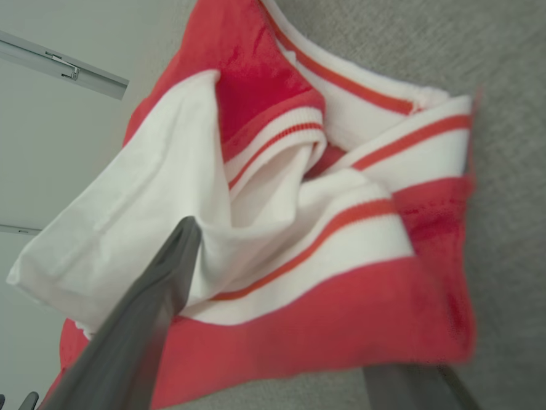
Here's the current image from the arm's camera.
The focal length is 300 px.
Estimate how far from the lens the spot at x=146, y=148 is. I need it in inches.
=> 4.6 in
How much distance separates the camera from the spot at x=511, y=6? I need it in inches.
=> 2.5 in
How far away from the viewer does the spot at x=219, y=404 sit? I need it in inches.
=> 6.0 in
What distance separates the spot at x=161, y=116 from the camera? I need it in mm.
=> 113 mm
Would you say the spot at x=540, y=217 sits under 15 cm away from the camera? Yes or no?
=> yes
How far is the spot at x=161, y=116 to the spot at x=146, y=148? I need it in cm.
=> 1.4 cm
